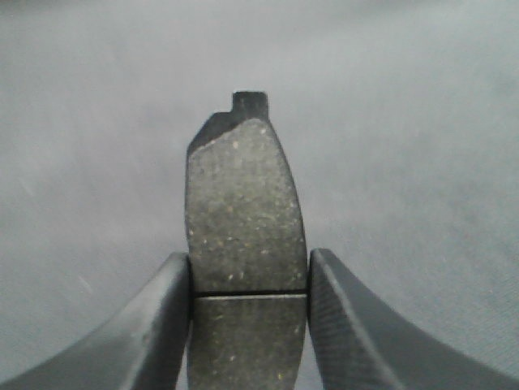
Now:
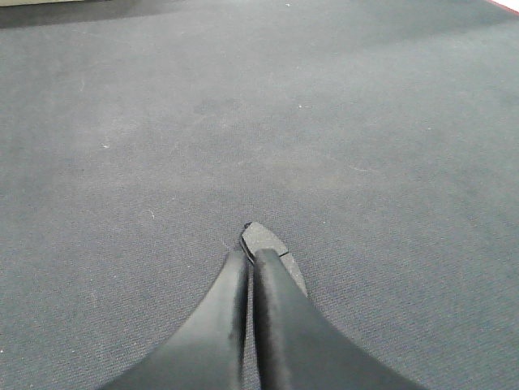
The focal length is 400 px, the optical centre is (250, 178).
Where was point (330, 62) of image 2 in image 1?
[298, 45]
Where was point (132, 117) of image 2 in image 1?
[61, 138]
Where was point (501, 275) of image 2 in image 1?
[509, 333]
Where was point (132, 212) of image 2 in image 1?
[62, 283]
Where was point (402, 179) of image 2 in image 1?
[389, 205]
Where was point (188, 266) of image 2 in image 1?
hidden
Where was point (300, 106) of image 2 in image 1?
hidden
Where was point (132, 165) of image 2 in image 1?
[61, 210]
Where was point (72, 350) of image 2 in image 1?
out of view
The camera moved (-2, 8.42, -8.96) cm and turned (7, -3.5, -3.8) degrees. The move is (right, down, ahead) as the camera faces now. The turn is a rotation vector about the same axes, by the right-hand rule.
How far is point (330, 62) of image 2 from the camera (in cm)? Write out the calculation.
Same point in image 1: (298, 45)
Lens distortion: small
Without the rotation = (298, 45) rotated by (-7, 3.5, 3.8) degrees = (328, 101)
Parallax in y = 101 − 62 = 39 px
Pixels from centre = 101 − 178 = -77 px
Depth = (focal length × move down − pixels from centre × move ahead) / parallax = (400 × 8.42 − (-77) × (-8.96)) / 39 = (3368 − 689.92) / 39 = 2678.08 / 39 = 68.7 cm
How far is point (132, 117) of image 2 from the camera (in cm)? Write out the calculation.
Same point in image 1: (61, 138)
Lens distortion: small
Without the rotation = (61, 138) rotated by (-7, 3.5, 3.8) degrees = (93, 176)
Parallax in y = 176 − 117 = 59 px
Pixels from centre = 176 − 178 = -2 px
Depth = (focal length × move down − pixels from centre × move ahead) / parallax = (400 × 8.42 − (-2) × (-8.96)) / 59 = (3368 − 17.92) / 59 = 3350.08 / 59 = 56.8 cm
